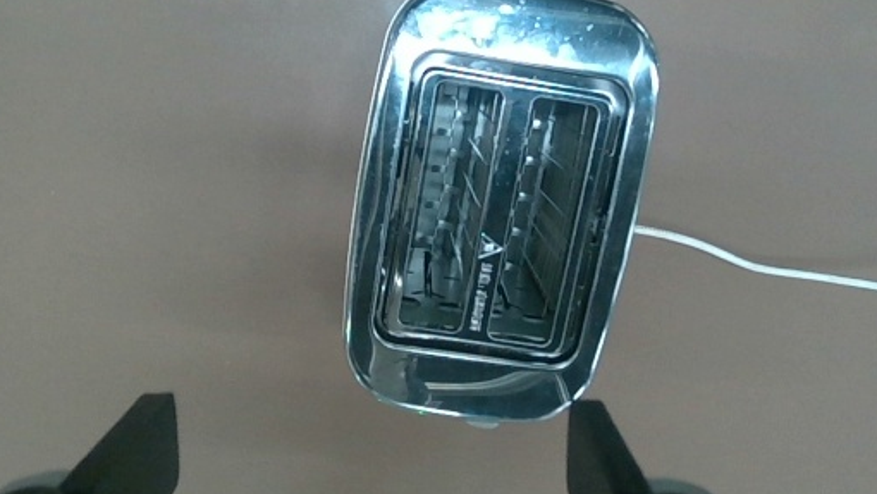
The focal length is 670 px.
How far would my fingertips travel in a straight line to get to the toaster in centimeters? No need to be exact.
~21 centimetres
